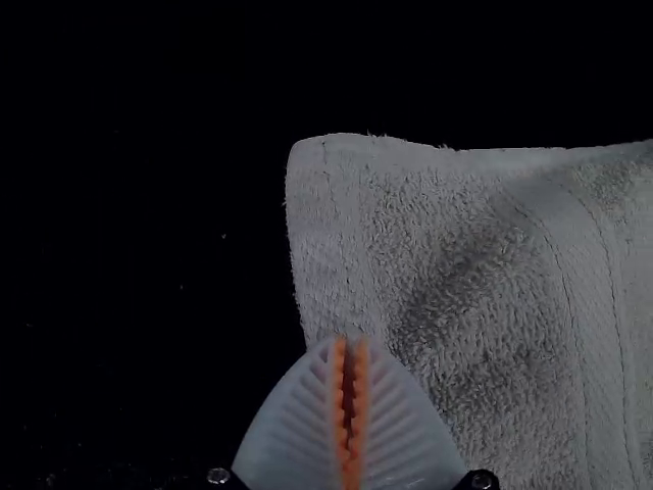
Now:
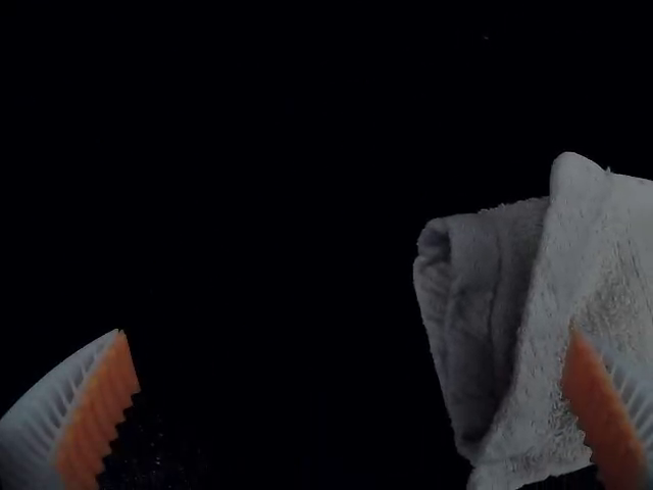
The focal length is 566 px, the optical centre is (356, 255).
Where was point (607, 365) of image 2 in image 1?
on the gripper
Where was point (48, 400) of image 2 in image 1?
on the gripper
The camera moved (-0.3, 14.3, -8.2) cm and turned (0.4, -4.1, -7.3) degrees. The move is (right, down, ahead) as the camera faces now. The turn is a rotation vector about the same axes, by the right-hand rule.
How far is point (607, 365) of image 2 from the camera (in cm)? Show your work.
Match in image 1: it moves with the camera, so can't triangulate
Depth by eye ~ 9.2 cm
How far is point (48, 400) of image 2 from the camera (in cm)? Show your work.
Match in image 1: it moves with the camera, so can't triangulate
Depth by eye ~ 8.0 cm
